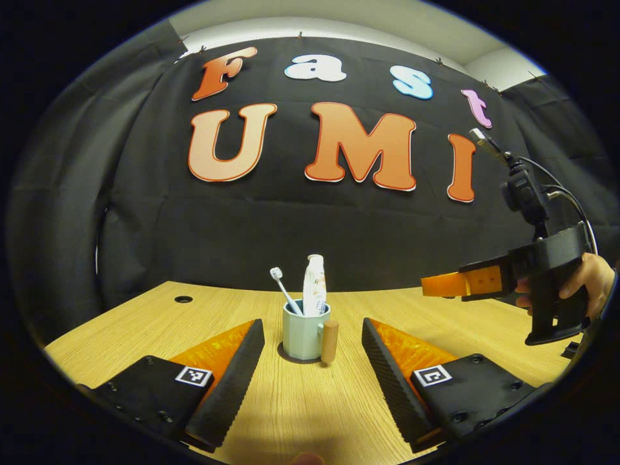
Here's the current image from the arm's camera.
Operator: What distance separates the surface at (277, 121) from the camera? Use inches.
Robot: 22.9
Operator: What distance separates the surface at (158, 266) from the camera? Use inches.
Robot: 23.7
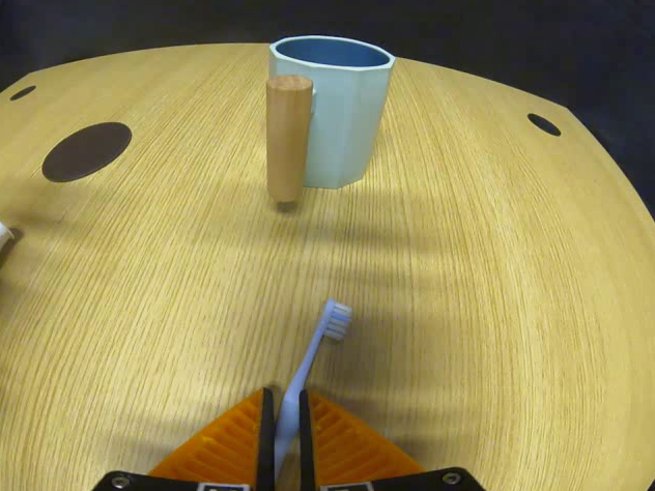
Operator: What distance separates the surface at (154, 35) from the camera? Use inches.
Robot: 15.2
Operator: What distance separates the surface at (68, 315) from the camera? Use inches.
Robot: 5.4
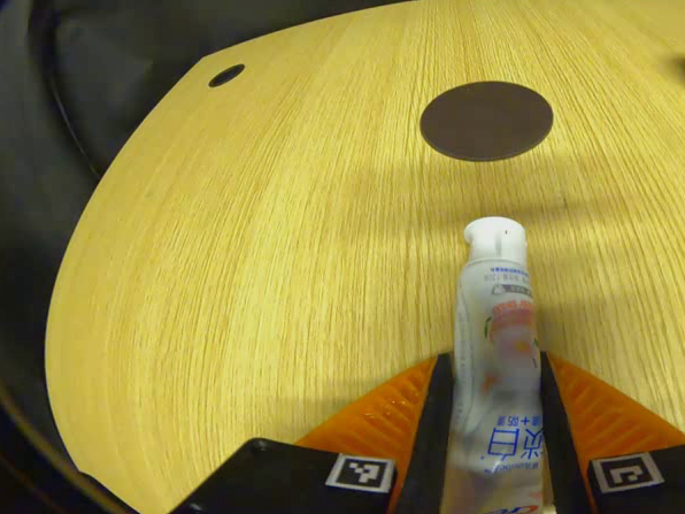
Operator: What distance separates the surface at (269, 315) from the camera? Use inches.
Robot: 7.8
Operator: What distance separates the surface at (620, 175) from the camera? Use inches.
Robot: 5.9
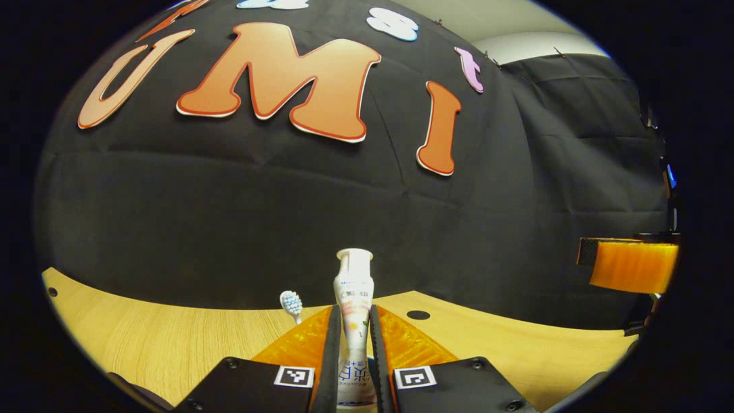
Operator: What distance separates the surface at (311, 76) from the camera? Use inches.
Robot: 14.4
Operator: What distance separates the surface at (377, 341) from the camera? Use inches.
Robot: 3.5
